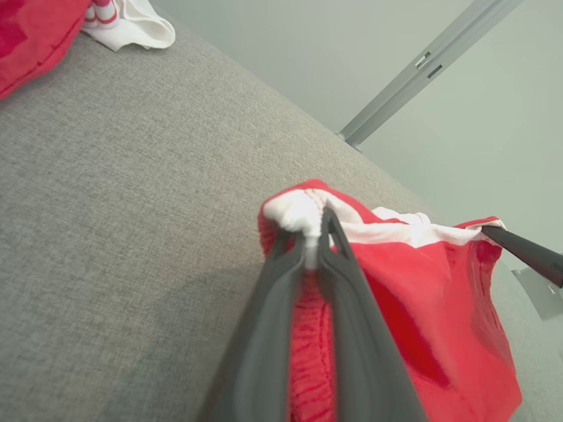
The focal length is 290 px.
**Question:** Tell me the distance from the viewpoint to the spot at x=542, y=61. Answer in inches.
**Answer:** 22.0 in

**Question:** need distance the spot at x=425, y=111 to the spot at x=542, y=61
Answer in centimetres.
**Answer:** 25.8 cm

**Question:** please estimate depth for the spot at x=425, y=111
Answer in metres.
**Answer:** 0.674 m

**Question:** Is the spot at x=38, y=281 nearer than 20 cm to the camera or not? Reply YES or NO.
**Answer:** YES

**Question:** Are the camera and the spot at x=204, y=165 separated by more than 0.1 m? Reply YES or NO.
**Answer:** YES

